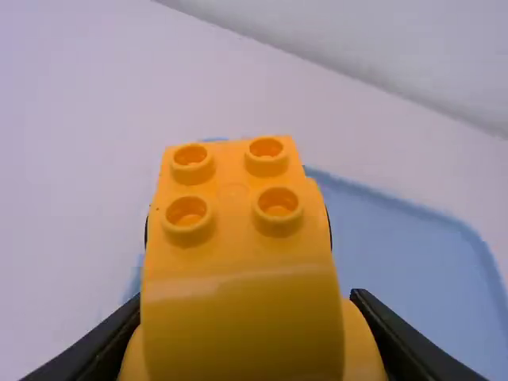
- What planar move lines the claw up with the yellow assembly seen at (244, 305), no forward motion?
- It needs 0.002 m to the left and 0.032 m up.
- Estimate how far from the lens the yellow assembly seen at (244, 305) is.
- Looks like 0.054 m.
